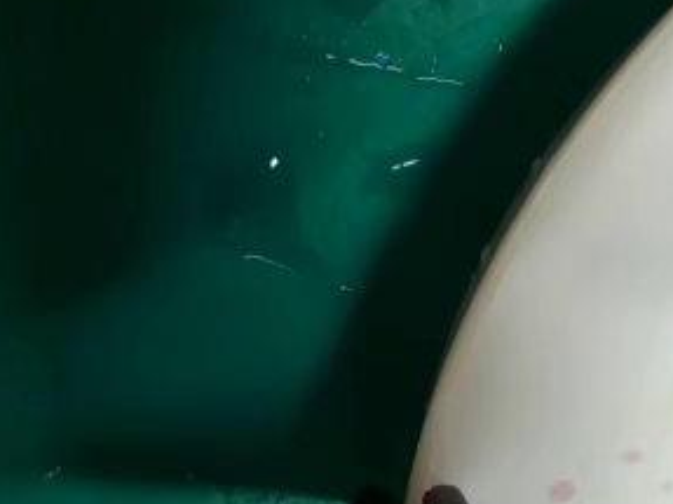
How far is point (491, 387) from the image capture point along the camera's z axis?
9.5cm

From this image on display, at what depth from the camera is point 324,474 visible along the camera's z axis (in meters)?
0.100

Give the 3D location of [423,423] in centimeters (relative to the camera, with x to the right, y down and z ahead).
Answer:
(1.1, 2.2, 9.7)

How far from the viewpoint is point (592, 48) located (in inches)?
3.42

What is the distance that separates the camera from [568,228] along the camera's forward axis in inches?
3.58

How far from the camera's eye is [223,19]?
0.270 ft

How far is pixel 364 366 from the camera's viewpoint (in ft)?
0.316

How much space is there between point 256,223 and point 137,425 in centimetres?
2.9

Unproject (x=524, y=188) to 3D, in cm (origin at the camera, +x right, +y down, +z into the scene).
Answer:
(2.3, -0.8, 9.0)

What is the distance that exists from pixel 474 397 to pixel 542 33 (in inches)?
1.77

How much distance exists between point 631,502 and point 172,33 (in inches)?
3.35

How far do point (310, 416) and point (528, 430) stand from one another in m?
0.028

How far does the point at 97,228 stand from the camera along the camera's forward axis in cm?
8.7

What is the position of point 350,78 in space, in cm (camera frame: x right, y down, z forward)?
(0.2, -1.9, 8.6)

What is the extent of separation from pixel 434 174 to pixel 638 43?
29 mm

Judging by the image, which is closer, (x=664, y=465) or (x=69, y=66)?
(x=69, y=66)

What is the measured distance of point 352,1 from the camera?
8.3cm

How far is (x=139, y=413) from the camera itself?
94mm

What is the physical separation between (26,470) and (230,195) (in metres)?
0.042
